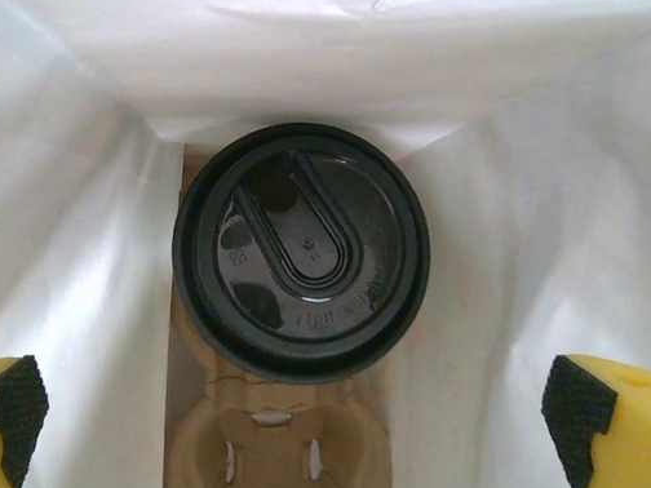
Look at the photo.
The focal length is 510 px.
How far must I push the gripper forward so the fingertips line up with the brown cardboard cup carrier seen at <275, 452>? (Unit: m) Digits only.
0.118

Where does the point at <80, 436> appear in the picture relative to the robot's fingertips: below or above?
below

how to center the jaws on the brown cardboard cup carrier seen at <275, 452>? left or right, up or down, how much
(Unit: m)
0.006 to the left; 0.176 down

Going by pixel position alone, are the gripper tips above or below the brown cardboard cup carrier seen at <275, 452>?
above

